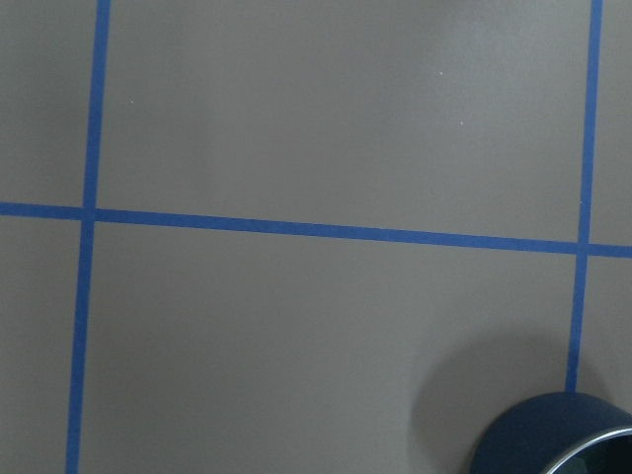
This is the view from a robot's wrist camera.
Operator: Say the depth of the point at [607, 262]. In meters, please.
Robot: The camera is 0.386 m from the point at [607, 262].
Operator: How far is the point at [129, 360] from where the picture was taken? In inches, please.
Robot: 14.1 in from the camera.
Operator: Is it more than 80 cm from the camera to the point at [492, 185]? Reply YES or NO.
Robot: NO.
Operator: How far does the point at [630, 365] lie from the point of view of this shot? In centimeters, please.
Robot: That's 39.0 cm.
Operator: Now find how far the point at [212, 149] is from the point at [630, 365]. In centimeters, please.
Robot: It's about 39.4 cm.
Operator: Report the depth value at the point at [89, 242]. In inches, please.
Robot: Roughly 13.9 in.
